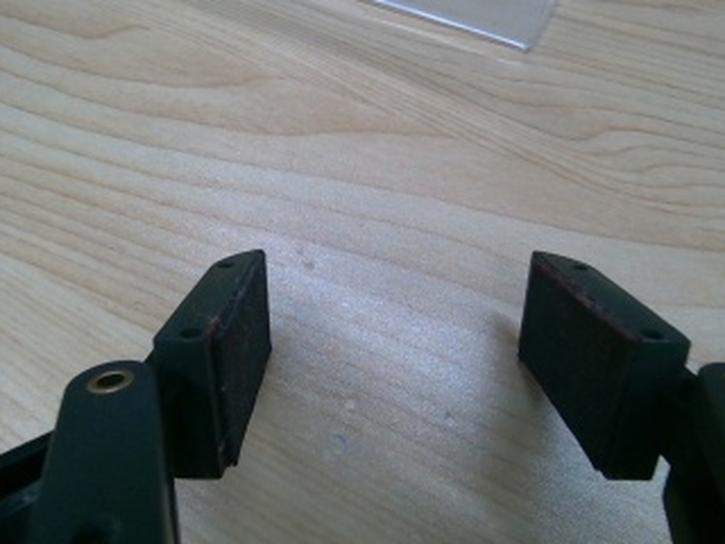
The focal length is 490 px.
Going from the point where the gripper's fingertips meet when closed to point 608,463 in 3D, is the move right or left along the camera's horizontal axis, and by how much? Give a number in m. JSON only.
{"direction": "right", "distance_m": 0.029}

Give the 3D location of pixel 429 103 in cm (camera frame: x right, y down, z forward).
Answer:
(2.0, -5.0, 14.6)

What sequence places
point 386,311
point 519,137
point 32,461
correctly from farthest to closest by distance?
point 519,137
point 386,311
point 32,461

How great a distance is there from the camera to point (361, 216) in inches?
5.02

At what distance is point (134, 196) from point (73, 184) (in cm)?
1.8

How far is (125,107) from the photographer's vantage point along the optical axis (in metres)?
0.145

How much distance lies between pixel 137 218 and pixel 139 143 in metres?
0.026

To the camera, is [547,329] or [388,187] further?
[388,187]

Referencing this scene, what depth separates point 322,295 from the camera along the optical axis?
11.7 cm

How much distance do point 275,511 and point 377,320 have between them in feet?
0.147

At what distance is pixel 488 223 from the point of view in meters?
0.127

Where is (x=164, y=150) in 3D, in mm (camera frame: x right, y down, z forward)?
(-56, -34, 137)

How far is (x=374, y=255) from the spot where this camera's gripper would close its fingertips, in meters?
0.015

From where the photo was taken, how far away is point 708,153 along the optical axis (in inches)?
5.48

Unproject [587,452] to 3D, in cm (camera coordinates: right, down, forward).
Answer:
(3.5, 2.8, 7.7)

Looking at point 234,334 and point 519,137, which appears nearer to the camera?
point 234,334

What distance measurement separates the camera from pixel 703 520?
0.199 ft

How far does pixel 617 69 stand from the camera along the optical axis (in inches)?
6.08

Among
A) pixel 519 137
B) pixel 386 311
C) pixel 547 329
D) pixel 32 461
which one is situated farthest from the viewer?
pixel 519 137

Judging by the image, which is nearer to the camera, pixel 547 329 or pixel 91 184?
pixel 547 329

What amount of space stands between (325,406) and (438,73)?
0.350 ft

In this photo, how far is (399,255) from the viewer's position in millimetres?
122

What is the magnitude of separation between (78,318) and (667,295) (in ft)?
0.457

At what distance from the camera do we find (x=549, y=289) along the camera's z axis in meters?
0.087

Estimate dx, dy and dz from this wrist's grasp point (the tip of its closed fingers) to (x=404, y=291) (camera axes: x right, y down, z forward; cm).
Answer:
(0.2, -0.2, 0.5)

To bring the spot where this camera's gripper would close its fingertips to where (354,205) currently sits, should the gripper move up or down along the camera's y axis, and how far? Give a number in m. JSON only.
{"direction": "up", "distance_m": 0.024}

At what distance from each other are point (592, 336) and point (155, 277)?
0.096 m
